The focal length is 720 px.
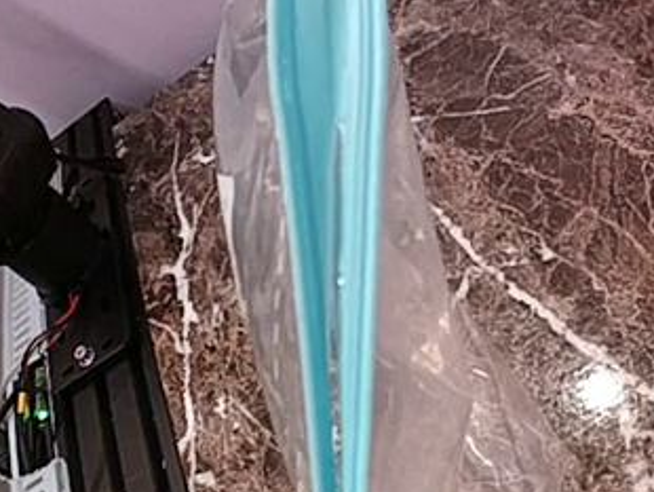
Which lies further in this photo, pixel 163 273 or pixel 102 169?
pixel 102 169

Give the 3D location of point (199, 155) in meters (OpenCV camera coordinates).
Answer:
(-0.094, -0.067, 0.525)

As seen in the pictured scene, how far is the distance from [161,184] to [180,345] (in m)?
0.15

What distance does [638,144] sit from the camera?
1.146ft

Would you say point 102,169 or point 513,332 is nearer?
point 513,332

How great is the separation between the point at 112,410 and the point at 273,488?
136 mm

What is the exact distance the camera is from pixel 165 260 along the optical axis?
47.2 centimetres

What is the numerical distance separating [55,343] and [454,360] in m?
0.28

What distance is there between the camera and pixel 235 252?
43.5 centimetres

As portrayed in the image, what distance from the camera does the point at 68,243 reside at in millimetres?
467

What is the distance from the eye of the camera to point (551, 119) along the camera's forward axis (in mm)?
388

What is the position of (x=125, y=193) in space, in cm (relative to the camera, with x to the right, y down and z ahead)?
(-15.6, -4.2, 54.7)

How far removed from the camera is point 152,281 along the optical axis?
1.533 ft

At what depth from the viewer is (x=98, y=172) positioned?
1.857 ft

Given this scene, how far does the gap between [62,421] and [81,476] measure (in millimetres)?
46

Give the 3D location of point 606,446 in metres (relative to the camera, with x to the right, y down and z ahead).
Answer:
(0.114, 0.081, 0.272)

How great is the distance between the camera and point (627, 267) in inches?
12.37

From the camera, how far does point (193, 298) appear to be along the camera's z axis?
0.44 metres

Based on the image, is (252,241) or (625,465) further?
(252,241)

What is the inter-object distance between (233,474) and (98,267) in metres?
0.20

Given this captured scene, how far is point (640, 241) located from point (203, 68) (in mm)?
406

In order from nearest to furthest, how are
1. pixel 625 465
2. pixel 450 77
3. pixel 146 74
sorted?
pixel 625 465, pixel 450 77, pixel 146 74

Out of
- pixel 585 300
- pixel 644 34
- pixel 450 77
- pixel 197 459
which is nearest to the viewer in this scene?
pixel 585 300
